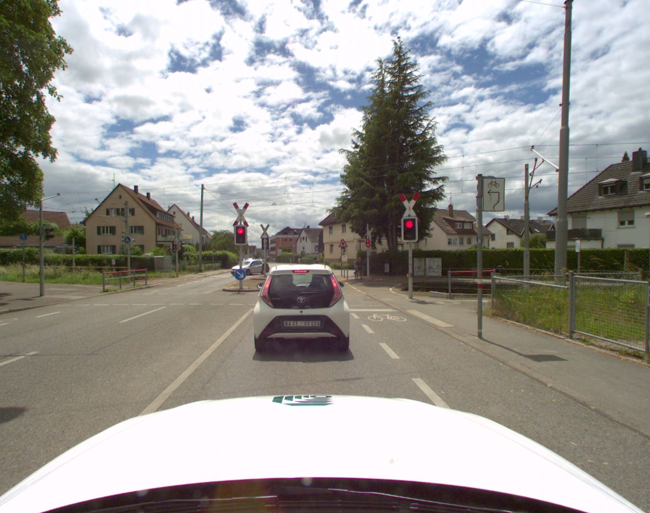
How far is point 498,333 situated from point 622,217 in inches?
1411

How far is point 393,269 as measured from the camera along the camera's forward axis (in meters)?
29.2

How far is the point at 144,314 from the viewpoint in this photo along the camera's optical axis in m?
10.1

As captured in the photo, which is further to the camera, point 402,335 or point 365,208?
point 365,208

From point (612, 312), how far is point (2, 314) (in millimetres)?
16398

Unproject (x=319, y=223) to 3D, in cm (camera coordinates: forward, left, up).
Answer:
(5959, 115, 534)

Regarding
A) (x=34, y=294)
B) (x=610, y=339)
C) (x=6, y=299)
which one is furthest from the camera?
(x=34, y=294)

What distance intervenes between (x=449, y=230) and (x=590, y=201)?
2363cm

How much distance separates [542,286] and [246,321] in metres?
6.53

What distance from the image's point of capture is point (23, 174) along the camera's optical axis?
47.2 ft

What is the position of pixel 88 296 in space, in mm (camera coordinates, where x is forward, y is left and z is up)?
(15147, 10388, -1724)

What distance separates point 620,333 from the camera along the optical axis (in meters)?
7.09

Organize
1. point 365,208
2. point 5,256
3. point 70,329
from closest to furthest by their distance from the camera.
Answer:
point 70,329 → point 365,208 → point 5,256

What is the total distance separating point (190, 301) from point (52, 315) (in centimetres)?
442

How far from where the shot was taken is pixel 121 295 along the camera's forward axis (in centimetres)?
1607

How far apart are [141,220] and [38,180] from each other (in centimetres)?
4087

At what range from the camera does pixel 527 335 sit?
731 centimetres

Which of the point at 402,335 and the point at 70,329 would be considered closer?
the point at 402,335

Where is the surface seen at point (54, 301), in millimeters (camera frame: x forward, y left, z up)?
(13057, 10335, -1699)

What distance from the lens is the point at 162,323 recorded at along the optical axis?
8.69 metres

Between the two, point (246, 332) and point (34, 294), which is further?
point (34, 294)

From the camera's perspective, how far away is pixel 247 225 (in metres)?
18.2

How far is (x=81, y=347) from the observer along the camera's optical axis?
609 centimetres
